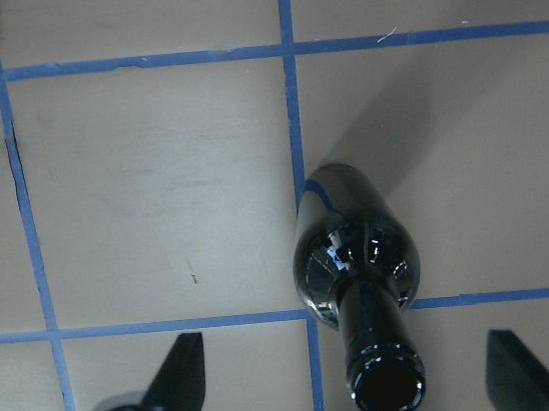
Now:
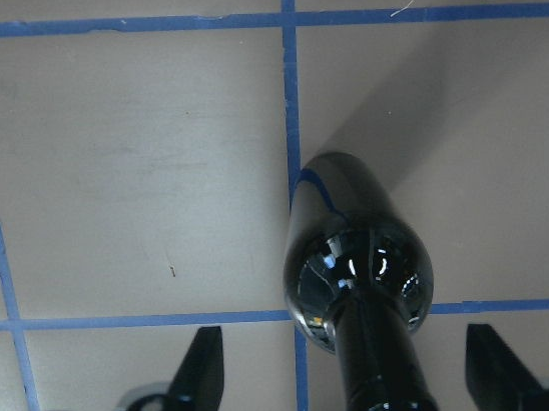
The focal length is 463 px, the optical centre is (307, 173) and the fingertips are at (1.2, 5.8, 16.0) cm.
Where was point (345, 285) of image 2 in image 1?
[343, 267]
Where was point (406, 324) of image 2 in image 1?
[395, 300]
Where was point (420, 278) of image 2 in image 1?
[408, 264]
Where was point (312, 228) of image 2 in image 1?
[315, 226]
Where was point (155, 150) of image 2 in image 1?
[175, 170]
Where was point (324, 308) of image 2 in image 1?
[327, 290]
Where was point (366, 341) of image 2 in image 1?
[360, 306]
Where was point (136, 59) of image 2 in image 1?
[156, 91]
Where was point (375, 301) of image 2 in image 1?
[368, 278]
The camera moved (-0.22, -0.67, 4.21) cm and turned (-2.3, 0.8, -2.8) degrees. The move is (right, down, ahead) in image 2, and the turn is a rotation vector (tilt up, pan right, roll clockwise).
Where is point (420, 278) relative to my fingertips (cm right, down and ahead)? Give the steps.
In image 1: (408, 264)
Lens distortion: small
Corrected for the turn = (408, 264) rotated by (2.3, -0.8, 2.8) degrees = (396, 249)
Parallax in y = 249 − 278 = -29 px
Pixels from centre = 249 − 173 = 76 px
Depth = (focal length × move down − pixels from centre × move ahead) ÷ parallax = (463 × (-0.67) − 76 × 4.21) ÷ (-29) = (-310.21 − 319.96) ÷ (-29) = -630.17 ÷ (-29) = 21.7 cm
Right of the camera = (x − centre x) × depth ÷ focal length = (420 − 307) × 21.7 ÷ 463 = 5.3 cm
Down from the camera = (y − centre y) × depth ÷ focal length = (278 − 173) × 21.7 ÷ 463 = 4.9 cm
Offset = (right, down, depth) − fingertips = (5.3, 4.9, 21.7) − (1.2, 5.8, 16.0) = (4.1, -0.9, 5.7) cm
Would closing now pinch that exact spot? no
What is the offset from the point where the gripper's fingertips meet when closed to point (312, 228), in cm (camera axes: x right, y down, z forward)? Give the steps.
In image 1: (315, 226)
Lens distortion: small
Corrected for the turn = (315, 226) rotated by (2.3, -0.8, 2.8) degrees = (306, 207)
Parallax in y = 207 − 228 = -21 px
Pixels from centre = 207 − 173 = 34 px
Depth = (focal length × move down − pixels from centre × move ahead) ÷ parallax = (463 × (-0.67) − 34 × 4.21) ÷ (-21) = (-310.21 − 143.14) ÷ (-21) = -453.35 ÷ (-21) = 21.6 cm
Right of the camera = (x − centre x) × depth ÷ focal length = (312 − 307) × 21.6 ÷ 463 = 0.2 cm
Down from the camera = (y − centre y) × depth ÷ focal length = (228 − 173) × 21.6 ÷ 463 = 2.6 cm
Offset = (right, down, depth) − fingertips = (0.2, 2.6, 21.6) − (1.2, 5.8, 16.0) = (-1.0, -3.2, 5.6) cm
Would closing now pinch that exact spot? no
